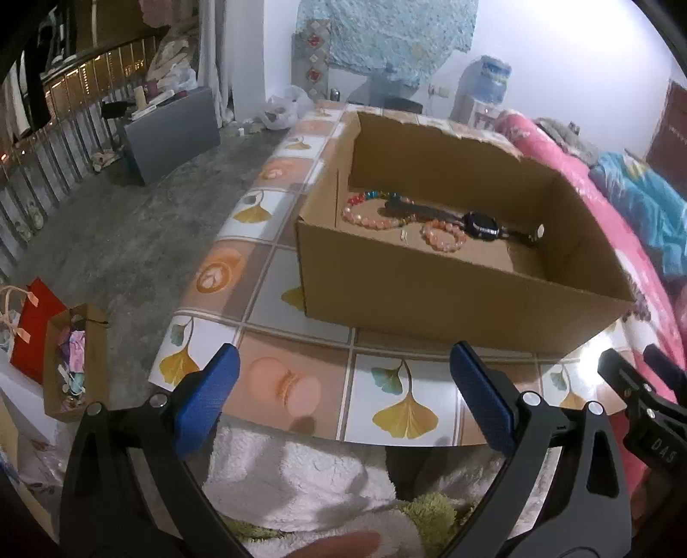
* **the black watch located at [483, 224] vs the open cardboard box located at [451, 296] closest:** The open cardboard box.
* **closest to lens, point [145, 344] or the white fluffy cloth located at [301, 472]:** The white fluffy cloth located at [301, 472].
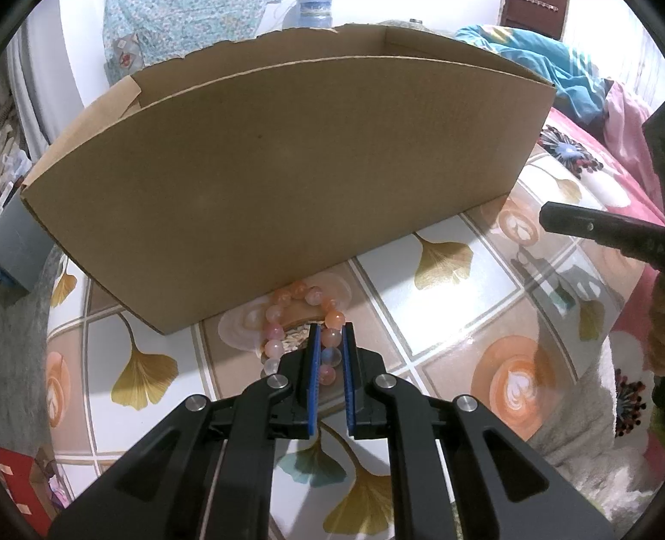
* **the open cardboard box located at [286, 165] vs the tiled tabletop located at [440, 319] closest:** The open cardboard box.
* **closest to lens, point [331, 263] or point [439, 366]:** Point [439, 366].
